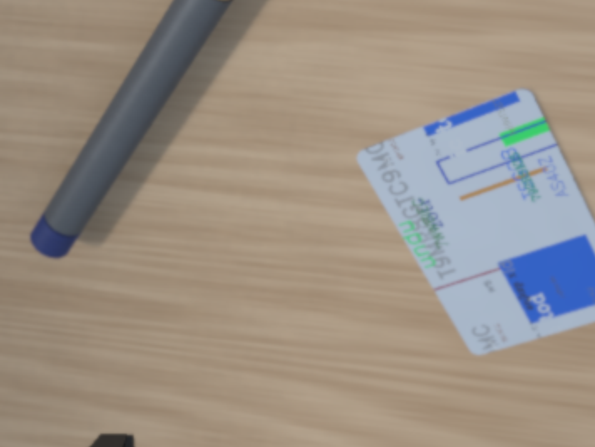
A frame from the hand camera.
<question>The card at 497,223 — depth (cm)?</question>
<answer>Roughly 30.8cm</answer>
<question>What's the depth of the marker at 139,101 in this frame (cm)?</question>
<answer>Roughly 28.5cm</answer>
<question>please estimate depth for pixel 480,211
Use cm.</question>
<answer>Roughly 30.7cm</answer>
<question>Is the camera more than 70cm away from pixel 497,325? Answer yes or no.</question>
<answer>No</answer>
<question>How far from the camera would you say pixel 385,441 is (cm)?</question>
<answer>Roughly 37.2cm</answer>
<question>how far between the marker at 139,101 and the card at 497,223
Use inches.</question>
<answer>Roughly 4.4in</answer>
